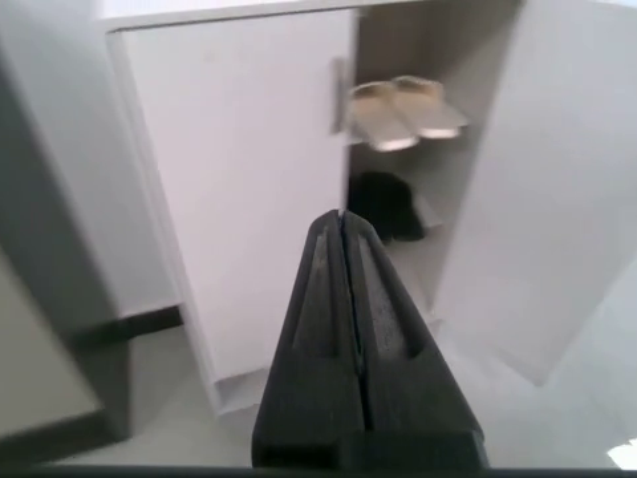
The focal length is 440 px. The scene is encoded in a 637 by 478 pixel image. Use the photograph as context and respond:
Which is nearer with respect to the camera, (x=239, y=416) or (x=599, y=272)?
(x=599, y=272)

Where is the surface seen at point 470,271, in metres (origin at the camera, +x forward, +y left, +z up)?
(0.716, -0.248, -0.053)

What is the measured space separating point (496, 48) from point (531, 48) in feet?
0.165

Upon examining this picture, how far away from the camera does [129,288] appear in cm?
86.4

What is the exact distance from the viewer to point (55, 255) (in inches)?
24.22

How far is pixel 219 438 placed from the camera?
2.570ft

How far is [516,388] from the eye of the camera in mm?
873

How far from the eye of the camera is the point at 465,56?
0.602 meters

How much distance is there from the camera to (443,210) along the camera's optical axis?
731 mm

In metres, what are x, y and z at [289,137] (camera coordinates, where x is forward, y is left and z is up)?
(0.482, 0.032, 0.113)

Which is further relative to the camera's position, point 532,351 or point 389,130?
point 532,351

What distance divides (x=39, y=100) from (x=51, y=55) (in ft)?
0.223

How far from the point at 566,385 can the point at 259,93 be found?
2.758ft

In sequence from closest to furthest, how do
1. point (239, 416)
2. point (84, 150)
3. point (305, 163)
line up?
point (305, 163) → point (84, 150) → point (239, 416)

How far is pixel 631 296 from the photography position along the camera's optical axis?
104.2cm

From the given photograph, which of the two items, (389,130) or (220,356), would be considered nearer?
(389,130)

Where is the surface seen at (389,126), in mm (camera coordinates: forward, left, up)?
(575, -93, 147)

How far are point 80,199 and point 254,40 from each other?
47.1 centimetres

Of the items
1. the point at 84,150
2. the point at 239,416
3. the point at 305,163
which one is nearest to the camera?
the point at 305,163

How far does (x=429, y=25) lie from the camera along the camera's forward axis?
663mm

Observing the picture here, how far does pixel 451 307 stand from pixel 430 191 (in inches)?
8.35

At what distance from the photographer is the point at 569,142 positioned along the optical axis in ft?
1.689

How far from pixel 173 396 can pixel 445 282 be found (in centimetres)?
56.6
